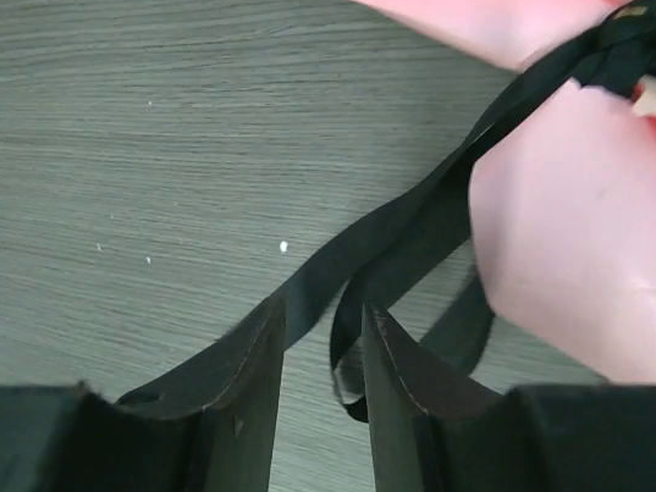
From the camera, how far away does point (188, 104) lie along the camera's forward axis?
0.724 feet

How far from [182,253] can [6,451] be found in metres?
0.213

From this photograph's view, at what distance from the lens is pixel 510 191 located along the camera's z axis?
11.8 centimetres

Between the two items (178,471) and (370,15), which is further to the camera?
(370,15)

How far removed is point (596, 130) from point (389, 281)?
103 mm

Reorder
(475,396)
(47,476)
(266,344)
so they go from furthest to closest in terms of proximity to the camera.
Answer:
(266,344), (475,396), (47,476)

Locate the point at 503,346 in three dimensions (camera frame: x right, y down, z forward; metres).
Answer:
(0.069, 0.039, 0.185)

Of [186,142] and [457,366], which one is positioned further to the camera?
[186,142]

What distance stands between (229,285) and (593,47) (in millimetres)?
174

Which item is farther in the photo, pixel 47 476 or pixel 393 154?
pixel 393 154

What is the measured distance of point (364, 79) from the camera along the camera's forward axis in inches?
7.37

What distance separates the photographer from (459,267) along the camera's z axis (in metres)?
0.186

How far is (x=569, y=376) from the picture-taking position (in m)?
0.177

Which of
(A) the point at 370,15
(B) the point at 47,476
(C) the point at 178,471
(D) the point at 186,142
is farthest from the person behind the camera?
(D) the point at 186,142

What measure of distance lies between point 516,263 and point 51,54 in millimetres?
250

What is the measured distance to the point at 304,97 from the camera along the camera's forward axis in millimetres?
198

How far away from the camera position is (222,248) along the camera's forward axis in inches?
8.98

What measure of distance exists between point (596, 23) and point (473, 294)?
10.0 centimetres

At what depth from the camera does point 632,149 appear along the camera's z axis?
0.109 metres

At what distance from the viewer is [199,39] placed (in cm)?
21.2

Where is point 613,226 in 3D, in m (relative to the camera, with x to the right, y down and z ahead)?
(0.066, -0.005, 0.110)

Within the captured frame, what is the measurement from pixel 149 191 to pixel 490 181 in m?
0.176

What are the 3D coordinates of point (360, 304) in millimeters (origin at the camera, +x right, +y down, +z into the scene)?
(14, 25, 203)
